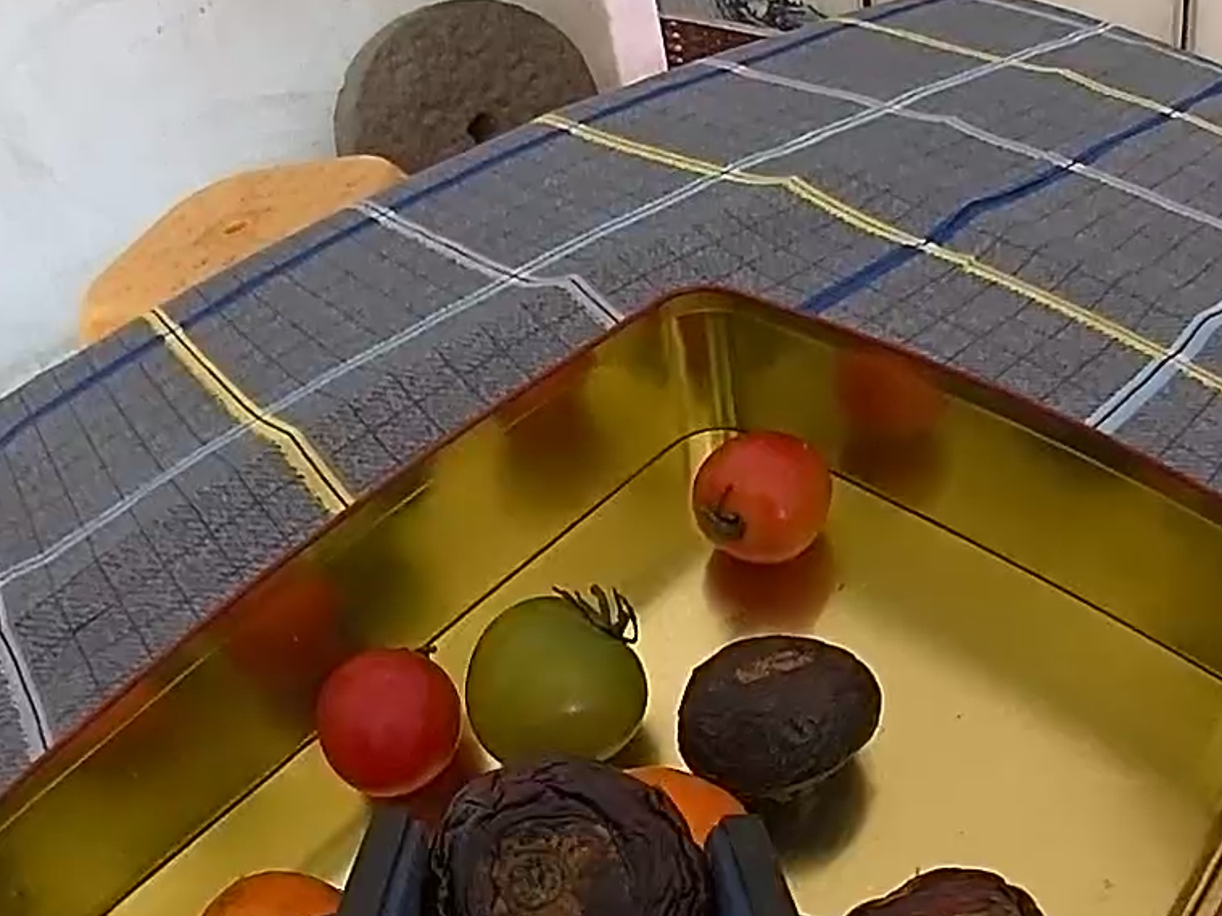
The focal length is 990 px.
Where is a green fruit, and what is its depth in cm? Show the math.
Position in the image: (554, 668)
Opposite edges: (466, 688), (643, 669)
Size in the image = √((643 - 466)² + (688 - 669)²) = 178 px
Real size ≈ 3.6 cm
Depth = focal length × real size / size in the image = 990 × 3.6 / 178 = 20.0 cm
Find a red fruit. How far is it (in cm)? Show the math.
Position in the image: (385, 705)
Opposite edges: (316, 723), (459, 723)
Size in the image = 459 - 316 = 143 px
Real size ≈ 3.0 cm
Depth = focal length × real size / size in the image = 990 × 3.0 / 143 = 20.8 cm
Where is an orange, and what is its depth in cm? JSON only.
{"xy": [260, 902], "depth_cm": 16.9}
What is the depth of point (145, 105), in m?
1.29
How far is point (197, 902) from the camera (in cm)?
20.2
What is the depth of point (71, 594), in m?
0.28
